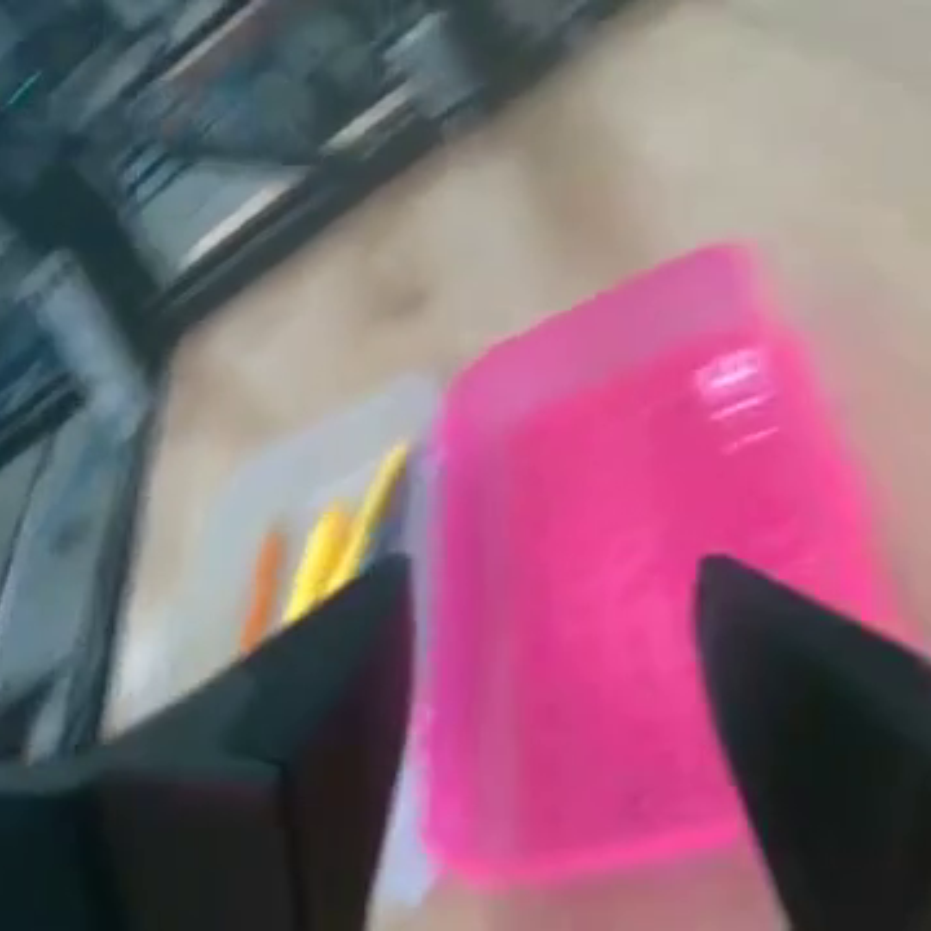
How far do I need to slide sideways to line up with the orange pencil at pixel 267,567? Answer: 11.7 centimeters left
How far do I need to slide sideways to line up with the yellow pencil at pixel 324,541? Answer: 8.4 centimeters left
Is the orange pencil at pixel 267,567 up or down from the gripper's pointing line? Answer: down
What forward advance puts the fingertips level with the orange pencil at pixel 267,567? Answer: 26.4 centimeters
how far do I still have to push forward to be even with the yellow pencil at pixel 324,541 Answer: 24.3 centimeters
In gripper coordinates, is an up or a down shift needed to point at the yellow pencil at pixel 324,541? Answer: down
